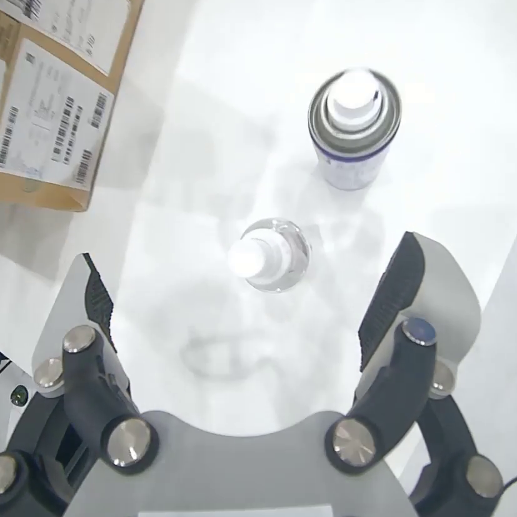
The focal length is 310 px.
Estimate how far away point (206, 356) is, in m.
0.272
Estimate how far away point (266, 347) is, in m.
0.255
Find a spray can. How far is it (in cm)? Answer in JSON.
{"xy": [354, 136], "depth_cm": 14.2}
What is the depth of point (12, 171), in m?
0.239
